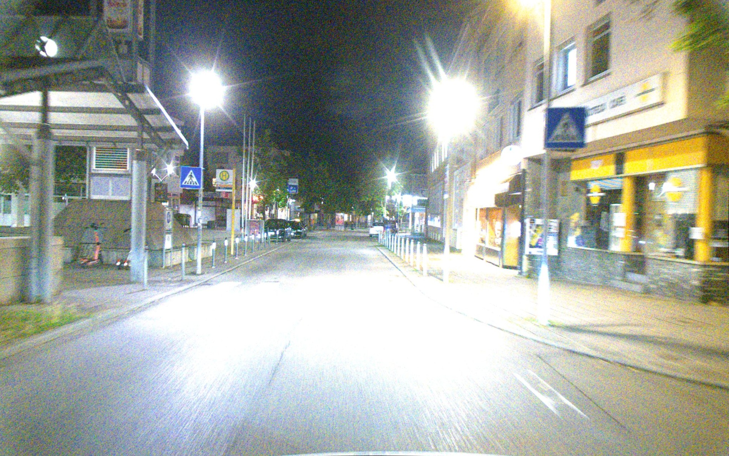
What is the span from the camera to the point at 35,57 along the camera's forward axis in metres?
11.3

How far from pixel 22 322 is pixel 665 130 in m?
11.5

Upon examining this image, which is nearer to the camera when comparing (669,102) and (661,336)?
(661,336)

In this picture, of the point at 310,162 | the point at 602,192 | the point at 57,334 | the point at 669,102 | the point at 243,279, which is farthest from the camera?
the point at 310,162

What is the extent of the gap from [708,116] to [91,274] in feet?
49.8

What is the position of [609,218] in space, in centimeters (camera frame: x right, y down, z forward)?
(701, -16, 1800)

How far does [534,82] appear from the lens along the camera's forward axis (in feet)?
59.2

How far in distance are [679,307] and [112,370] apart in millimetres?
9653

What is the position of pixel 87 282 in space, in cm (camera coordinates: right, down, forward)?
(-687, 135, 1487)

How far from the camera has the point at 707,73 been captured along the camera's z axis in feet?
34.8

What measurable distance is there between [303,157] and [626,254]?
6593 cm

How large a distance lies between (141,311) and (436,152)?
47.0 meters

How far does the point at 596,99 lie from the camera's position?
45.9 ft

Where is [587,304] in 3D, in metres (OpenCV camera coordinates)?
(4.15, 1.46, 11.76)

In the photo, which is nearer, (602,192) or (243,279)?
(243,279)

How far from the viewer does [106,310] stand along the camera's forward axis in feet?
32.9

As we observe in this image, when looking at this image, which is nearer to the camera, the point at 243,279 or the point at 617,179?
the point at 617,179

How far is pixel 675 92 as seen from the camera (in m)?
11.0

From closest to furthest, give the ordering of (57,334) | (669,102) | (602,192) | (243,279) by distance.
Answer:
(57,334) → (669,102) → (243,279) → (602,192)

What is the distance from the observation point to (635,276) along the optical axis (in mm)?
14370

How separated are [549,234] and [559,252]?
582 mm

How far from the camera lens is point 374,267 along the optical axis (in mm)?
22148

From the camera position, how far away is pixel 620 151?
15.0m
